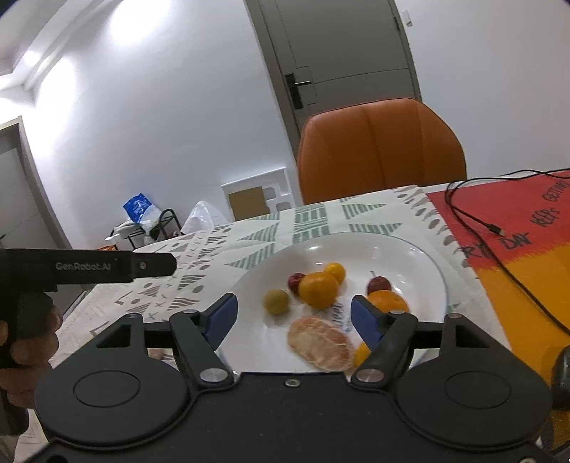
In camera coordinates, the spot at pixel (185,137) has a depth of 164 cm.
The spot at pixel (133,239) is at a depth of 199 cm.
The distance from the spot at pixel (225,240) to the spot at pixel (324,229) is 19 cm.
